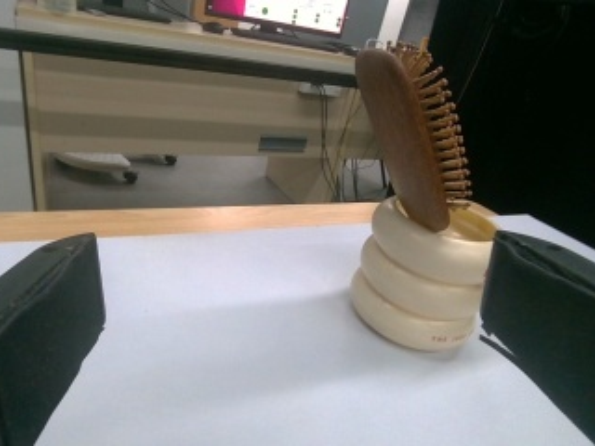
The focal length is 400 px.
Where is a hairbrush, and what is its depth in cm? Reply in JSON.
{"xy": [411, 110], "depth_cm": 22.7}
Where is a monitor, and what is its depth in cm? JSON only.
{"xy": [324, 19], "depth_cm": 174.0}
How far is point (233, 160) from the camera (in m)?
2.447
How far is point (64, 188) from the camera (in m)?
1.769
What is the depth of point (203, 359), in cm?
27.4
